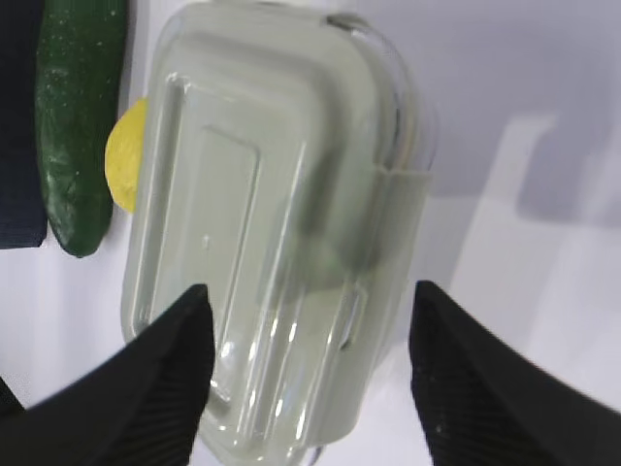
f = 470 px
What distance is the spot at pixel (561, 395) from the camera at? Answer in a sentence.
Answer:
From the lens, the spot at pixel (561, 395) is about 2.8 in away.
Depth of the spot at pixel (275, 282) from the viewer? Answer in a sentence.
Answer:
The distance from the camera to the spot at pixel (275, 282) is 5.3 in.
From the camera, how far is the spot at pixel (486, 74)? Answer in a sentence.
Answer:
The photo places the spot at pixel (486, 74) at a depth of 5.7 in.
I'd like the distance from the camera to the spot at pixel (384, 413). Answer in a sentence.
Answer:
In camera coordinates, the spot at pixel (384, 413) has a depth of 7.3 in.
